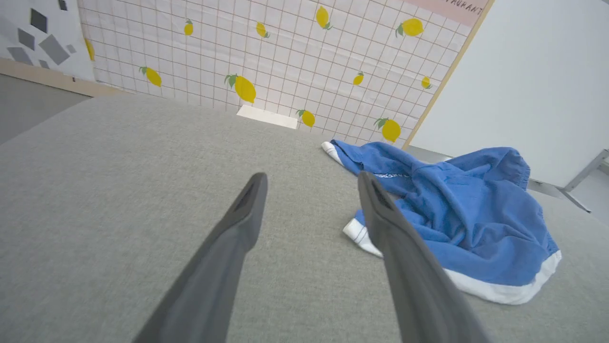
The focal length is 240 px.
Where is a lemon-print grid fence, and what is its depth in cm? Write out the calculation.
Location: (337, 63)
Opposite edges: (95, 73), (446, 73)
Apparent size = 446 − 95 = 351 px
Physical size ≈ 128.5 cm
Depth = focal length × physical size ÷ apparent size = 240 × 128.5 ÷ 351 = 87.9 cm
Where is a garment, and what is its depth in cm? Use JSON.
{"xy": [466, 204], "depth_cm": 27.8}
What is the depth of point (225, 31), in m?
0.761
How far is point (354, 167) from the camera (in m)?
0.341
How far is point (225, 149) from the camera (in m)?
0.316
